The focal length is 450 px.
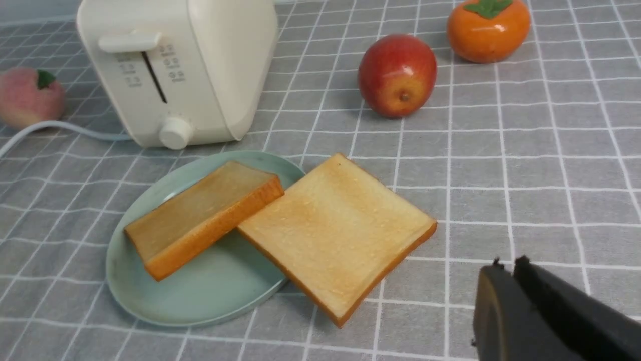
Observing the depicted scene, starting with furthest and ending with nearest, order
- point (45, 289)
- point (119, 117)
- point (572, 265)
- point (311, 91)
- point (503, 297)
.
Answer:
point (311, 91), point (119, 117), point (45, 289), point (572, 265), point (503, 297)

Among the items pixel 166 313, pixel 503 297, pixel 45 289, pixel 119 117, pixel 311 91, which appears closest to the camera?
pixel 503 297

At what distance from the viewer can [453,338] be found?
0.313 meters

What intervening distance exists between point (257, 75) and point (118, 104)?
0.471 feet

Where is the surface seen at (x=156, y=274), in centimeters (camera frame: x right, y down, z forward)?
(-12.4, 6.2, 32.8)

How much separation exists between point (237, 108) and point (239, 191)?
119 millimetres

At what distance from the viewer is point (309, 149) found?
47.6 centimetres

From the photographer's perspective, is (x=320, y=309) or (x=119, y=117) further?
(x=119, y=117)

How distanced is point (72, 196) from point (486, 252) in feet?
1.400

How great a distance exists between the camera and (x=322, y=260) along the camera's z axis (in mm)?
337

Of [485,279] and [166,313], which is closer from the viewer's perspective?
[485,279]

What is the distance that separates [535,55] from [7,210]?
24.13 inches

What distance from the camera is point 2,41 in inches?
33.02

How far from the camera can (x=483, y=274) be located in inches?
4.05

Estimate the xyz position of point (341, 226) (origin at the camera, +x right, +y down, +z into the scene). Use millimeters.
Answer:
(9, 30, 358)

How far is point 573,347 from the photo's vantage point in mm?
81

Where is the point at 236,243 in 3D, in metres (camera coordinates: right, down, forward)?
(-0.082, 0.049, 0.398)

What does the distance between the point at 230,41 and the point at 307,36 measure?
23.6 centimetres

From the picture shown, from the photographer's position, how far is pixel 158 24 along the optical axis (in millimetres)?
388

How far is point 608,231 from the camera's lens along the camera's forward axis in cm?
34.9

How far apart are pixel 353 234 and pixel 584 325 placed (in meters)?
0.271

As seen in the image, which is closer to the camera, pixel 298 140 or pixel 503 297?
pixel 503 297

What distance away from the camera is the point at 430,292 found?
34.0cm
